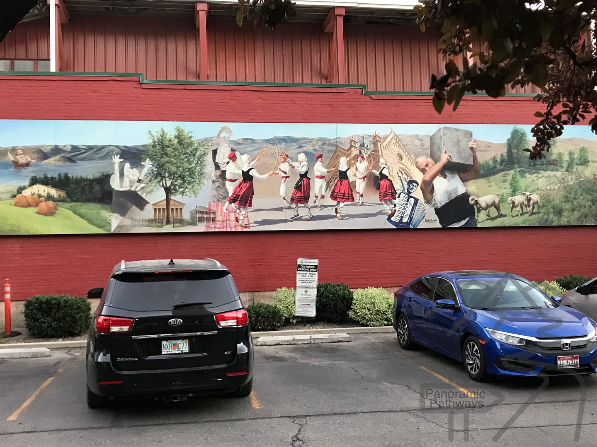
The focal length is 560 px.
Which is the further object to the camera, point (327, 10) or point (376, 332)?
point (327, 10)

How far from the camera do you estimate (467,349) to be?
7.93m

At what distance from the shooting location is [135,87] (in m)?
13.5

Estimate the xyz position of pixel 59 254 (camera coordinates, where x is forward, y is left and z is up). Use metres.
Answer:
(13.03, 5.55, -0.72)

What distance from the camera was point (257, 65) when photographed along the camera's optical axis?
1642cm

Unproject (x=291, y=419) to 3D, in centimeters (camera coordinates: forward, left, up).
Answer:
(630, 8, -220)

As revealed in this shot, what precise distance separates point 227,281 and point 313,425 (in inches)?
73.5

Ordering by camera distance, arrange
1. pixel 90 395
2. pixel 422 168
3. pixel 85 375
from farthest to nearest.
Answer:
pixel 422 168 → pixel 85 375 → pixel 90 395

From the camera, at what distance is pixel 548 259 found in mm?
14992

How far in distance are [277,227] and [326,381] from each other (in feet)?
20.6

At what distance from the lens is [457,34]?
5438mm

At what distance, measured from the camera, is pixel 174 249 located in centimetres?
1345

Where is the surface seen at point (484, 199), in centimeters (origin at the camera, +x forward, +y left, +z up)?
(1462, -483, 62)

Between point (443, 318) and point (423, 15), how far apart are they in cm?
474

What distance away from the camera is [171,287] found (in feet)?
20.7

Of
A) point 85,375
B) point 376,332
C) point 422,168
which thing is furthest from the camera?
point 422,168

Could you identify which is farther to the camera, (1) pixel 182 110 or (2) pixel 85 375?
(1) pixel 182 110

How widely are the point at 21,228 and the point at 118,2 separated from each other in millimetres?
6798

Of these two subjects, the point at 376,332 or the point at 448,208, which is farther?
the point at 448,208

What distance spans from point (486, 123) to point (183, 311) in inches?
446

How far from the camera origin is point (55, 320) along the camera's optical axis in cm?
1146

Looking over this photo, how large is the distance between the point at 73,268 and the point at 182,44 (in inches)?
284

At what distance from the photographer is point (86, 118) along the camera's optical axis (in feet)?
43.5
